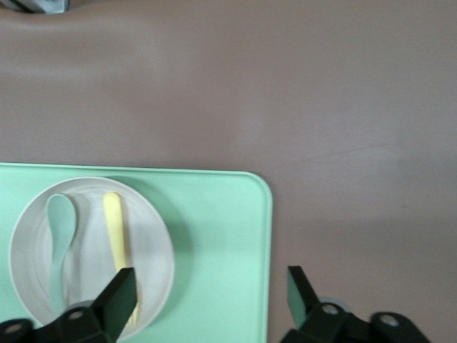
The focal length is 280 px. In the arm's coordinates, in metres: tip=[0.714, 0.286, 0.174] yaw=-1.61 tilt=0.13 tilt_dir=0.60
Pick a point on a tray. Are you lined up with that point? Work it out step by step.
Tray: at (214, 236)
Going straight down, the gripper lands at: (231, 221)
Gap right in the image ≈ -0.020 m
Gap up in the image ≈ -0.019 m
Image right, in the arm's axes = (cos(yaw), sin(yaw)) = (cos(-1.61), sin(-1.61)) = (-0.039, -0.999)
Image up, in the arm's axes = (-sin(yaw), cos(yaw)) = (0.999, -0.039)
Move = gap right × image right + gap up × image up = -0.020 × (-0.039, -0.999) + (-0.019) × (0.999, -0.039) = (-0.018, 0.021) m
Target = tip + move = (0.714, 0.286) + (-0.018, 0.021) = (0.696, 0.307) m
Length of the move = √((-0.018)² + 0.021²) = 0.028 m
Lined up (within 0.02 m)? 0.028 ≥ 0.02, so no
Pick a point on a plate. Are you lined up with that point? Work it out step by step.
Plate: at (88, 246)
Going straight down, the gripper lands at: (231, 221)
Gap right in the image ≈ -0.178 m
Gap up in the image ≈ -0.033 m
Image right, in the arm's axes = (cos(yaw), sin(yaw)) = (cos(-1.61), sin(-1.61)) = (-0.039, -0.999)
Image up, in the arm's axes = (-sin(yaw), cos(yaw)) = (0.999, -0.039)
Move = gap right × image right + gap up × image up = -0.178 × (-0.039, -0.999) + (-0.033) × (0.999, -0.039) = (-0.026, 0.179) m
Target = tip + move = (0.714, 0.286) + (-0.026, 0.179) = (0.688, 0.465) m
Length of the move = √((-0.026)² + 0.179²) = 0.181 m
Lined up (within 0.02 m)? 0.181 ≥ 0.02, so no
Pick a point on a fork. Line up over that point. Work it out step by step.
Fork: at (115, 222)
Going straight down, the gripper lands at: (231, 221)
Gap right in the image ≈ -0.140 m
Gap up in the image ≈ 0.000 m
Image right, in the arm's axes = (cos(yaw), sin(yaw)) = (cos(-1.61), sin(-1.61)) = (-0.039, -0.999)
Image up, in the arm's axes = (-sin(yaw), cos(yaw)) = (0.999, -0.039)
Move = gap right × image right + gap up × image up = -0.140 × (-0.039, -0.999) + 0.000 × (0.999, -0.039) = (0.005, 0.140) m
Target = tip + move = (0.714, 0.286) + (0.005, 0.140) = (0.719, 0.426) m
Length of the move = √(0.005² + 0.140²) = 0.140 m
Lined up to begin with (within 0.02 m)? 0.140 ≥ 0.02, so no
